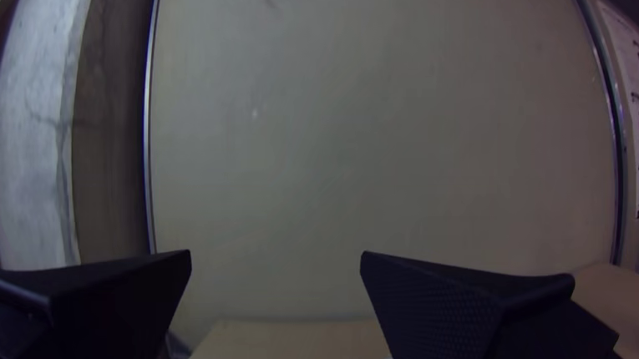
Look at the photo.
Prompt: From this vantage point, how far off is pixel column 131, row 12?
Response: About 0.558 m from the camera.

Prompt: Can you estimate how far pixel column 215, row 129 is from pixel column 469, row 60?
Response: Approximately 0.644 m.

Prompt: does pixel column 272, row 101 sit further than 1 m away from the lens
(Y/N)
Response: N.

